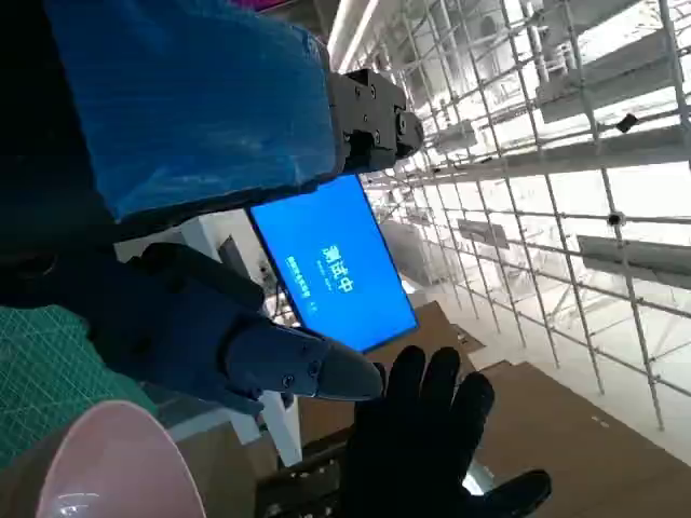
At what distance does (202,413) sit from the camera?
1.427 m

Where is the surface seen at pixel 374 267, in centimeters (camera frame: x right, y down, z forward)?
(9.2, 1.6, 130.4)

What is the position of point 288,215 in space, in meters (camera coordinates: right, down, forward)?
(-0.162, -0.136, 1.241)

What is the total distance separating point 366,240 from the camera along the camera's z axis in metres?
1.293

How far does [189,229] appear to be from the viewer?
101.2cm

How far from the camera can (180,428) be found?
141.5cm

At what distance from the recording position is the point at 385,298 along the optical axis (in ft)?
4.325

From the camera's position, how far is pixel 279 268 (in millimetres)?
1249

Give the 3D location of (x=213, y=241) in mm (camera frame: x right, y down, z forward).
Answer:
(-331, -52, 1071)

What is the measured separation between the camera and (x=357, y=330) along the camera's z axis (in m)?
1.306

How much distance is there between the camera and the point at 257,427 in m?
1.159

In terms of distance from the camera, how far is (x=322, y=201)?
1.258m
